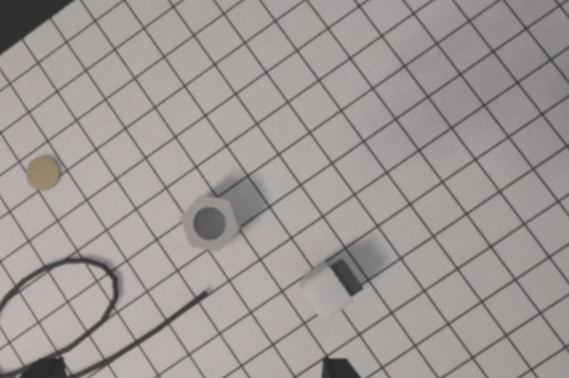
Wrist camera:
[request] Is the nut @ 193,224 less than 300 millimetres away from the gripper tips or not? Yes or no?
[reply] Yes
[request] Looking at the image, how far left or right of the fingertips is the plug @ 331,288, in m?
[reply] right by 0.071
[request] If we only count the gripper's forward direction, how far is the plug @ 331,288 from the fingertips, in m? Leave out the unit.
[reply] 0.085
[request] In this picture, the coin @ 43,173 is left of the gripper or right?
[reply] left
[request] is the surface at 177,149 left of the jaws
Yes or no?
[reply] Yes
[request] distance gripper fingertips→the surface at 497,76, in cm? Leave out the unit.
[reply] 24.6
